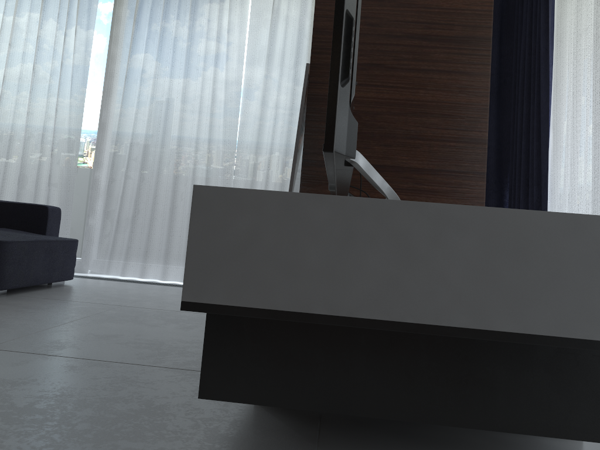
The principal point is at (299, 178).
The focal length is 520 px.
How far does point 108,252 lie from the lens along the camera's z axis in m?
4.03

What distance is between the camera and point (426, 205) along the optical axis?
0.81 meters

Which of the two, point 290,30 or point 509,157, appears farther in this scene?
point 290,30

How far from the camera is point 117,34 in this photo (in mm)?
4219

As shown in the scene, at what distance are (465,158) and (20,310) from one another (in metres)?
2.08

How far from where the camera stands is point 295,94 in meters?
4.01

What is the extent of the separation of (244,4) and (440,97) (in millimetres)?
2412

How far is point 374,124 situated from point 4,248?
1962 mm

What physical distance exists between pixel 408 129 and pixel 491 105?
193 cm

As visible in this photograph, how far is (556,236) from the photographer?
792 millimetres

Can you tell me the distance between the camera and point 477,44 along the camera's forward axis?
228 centimetres

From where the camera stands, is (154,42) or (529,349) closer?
(529,349)

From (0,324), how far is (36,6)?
3.31 m

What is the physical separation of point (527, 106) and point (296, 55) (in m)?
1.73

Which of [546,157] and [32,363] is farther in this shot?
[546,157]

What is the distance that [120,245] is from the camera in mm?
4039

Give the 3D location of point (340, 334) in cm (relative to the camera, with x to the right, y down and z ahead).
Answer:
(8, 29, 97)

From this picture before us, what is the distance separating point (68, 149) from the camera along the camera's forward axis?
4187 mm

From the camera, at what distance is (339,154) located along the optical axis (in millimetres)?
967

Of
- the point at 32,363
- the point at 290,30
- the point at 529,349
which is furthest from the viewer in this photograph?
the point at 290,30

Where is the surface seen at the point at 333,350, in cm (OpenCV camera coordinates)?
(6, 32, 97)

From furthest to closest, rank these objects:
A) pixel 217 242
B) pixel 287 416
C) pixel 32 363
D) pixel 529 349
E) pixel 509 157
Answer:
pixel 509 157
pixel 32 363
pixel 287 416
pixel 529 349
pixel 217 242

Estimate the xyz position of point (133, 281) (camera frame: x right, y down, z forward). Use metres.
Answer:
(-1.23, 0.76, 3.84)
